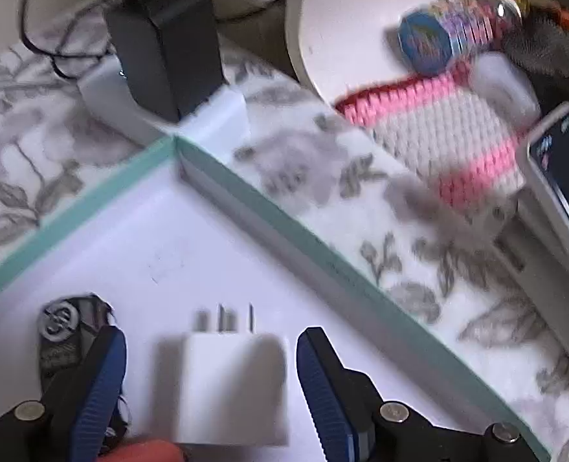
depth reading for the spot at pixel [419, 237] (cm) = 19.5
the spot at pixel [272, 122] behind the spot at pixel [233, 411] (depth) (cm) = 11.3
depth of the spot at pixel [314, 316] (cm) = 17.1
distance from camera to the spot at pixel [498, 418] (cm) = 12.7
